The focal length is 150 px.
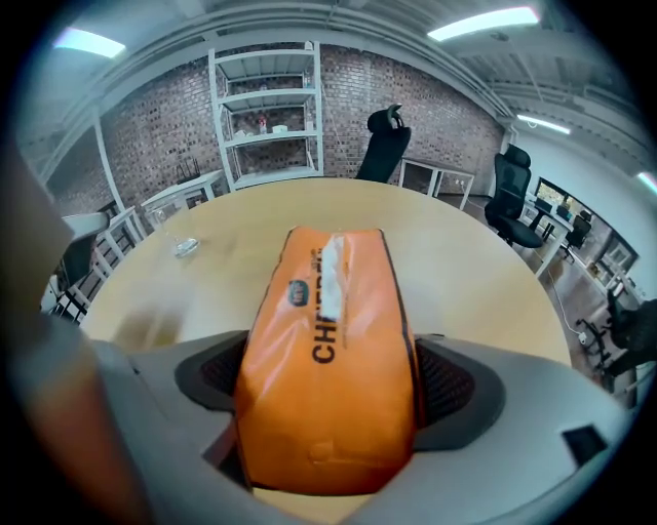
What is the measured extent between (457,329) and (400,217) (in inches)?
10.20

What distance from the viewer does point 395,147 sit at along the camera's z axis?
0.624m

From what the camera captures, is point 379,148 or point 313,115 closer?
point 379,148

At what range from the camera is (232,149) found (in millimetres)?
1475

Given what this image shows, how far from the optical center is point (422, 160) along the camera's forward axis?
2.146m

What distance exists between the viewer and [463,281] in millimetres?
179

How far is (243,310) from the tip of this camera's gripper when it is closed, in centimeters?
10.6

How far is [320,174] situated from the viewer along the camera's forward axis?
1.548m

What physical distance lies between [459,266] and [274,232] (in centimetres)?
32.9

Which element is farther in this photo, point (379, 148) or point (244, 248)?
point (379, 148)

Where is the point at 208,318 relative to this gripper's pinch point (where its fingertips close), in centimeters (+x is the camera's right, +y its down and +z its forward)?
(-13.5, 1.7, 4.1)

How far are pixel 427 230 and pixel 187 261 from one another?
0.471 m

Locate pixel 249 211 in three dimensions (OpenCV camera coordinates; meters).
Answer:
(-0.211, -0.124, 0.375)

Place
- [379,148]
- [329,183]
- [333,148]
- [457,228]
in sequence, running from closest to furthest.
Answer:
[457,228], [329,183], [379,148], [333,148]

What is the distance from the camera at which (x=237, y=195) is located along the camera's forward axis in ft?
1.657

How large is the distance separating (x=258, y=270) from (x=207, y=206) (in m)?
0.441

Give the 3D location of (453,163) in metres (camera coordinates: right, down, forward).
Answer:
(2.659, -2.054, 2.496)

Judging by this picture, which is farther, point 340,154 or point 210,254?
point 340,154

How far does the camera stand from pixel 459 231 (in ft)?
0.925

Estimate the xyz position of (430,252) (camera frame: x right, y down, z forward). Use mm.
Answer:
(166, -10, 229)

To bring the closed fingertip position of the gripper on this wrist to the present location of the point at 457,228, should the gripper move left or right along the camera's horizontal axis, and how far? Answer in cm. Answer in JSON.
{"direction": "right", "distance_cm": 29.9}

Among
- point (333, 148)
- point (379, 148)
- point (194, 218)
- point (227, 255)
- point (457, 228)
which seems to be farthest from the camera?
point (333, 148)

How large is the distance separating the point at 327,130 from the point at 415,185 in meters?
1.960

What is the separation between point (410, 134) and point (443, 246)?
65.4cm

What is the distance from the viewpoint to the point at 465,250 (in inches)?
9.04

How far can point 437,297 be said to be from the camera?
0.164 m
